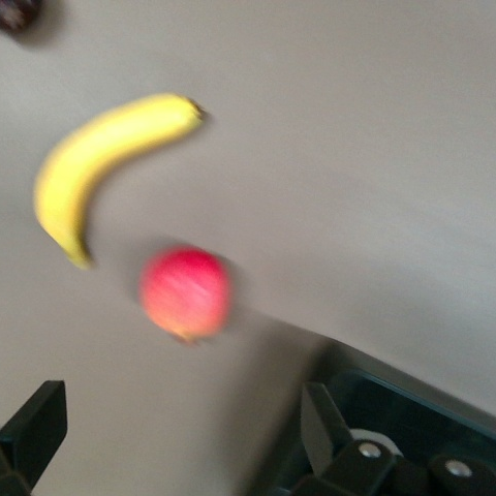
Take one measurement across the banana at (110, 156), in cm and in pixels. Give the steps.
Physical size ≈ 16.8 cm
Edges: (49, 234), (159, 94)
Apparent size = √((159 − 49)² + (234 − 94)²) = 178 px
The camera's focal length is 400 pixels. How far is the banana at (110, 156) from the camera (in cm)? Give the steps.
Distance from the camera = focal length × physical size / apparent size = 400 × 16.8 / 178 = 37.8 cm
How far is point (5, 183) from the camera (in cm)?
40.2
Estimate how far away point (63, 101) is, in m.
0.387
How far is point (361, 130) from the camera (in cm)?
36.6
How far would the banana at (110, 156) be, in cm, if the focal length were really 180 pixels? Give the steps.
Distance from the camera = focal length × physical size / apparent size = 180 × 16.8 / 178 = 17.0 cm
